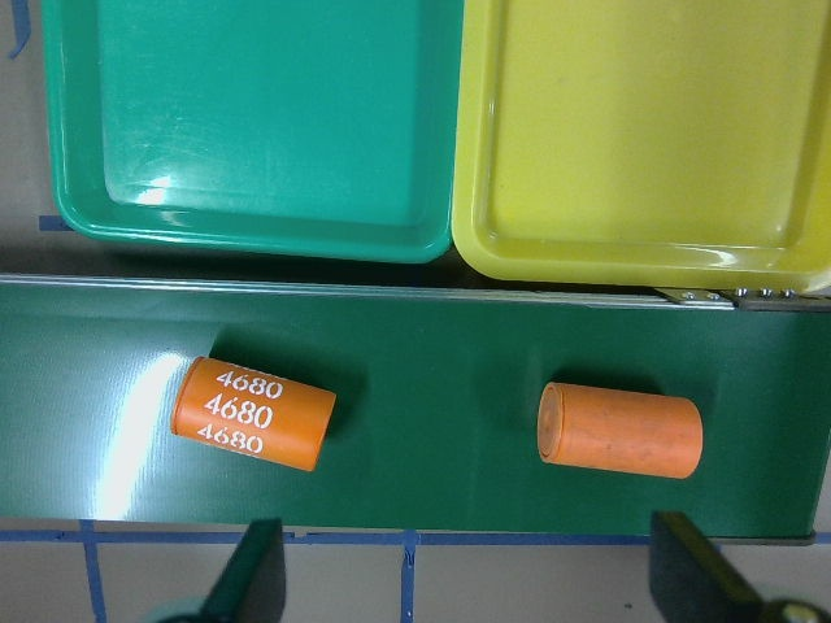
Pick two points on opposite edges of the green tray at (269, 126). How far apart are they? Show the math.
True size ≈ 24.3 cm
Edge pixels: (49, 131), (453, 131)
Size in the image = 453 − 49 = 404 px
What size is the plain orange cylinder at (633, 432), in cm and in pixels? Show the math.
True size ≈ 9.0 cm
Edge pixels: (538, 421), (702, 440)
Size in the image = √((702 − 538)² + (440 − 421)²) = 165 px
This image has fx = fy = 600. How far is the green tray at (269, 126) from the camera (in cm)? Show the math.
Depth = focal length × true size ÷ size in the image = 600 × 24.3 ÷ 404 = 36.1 cm
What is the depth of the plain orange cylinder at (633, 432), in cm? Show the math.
Depth = focal length × true size ÷ size in the image = 600 × 9.0 ÷ 165 = 32.7 cm
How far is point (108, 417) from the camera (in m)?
0.357
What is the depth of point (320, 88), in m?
0.378
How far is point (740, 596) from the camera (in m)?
0.110
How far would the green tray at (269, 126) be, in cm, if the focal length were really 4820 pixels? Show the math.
Depth = focal length × true size ÷ size in the image = 4820 × 24.3 ÷ 404 = 289.9 cm
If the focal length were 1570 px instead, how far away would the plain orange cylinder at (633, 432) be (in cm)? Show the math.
Depth = focal length × true size ÷ size in the image = 1570 × 9.0 ÷ 165 = 85.6 cm
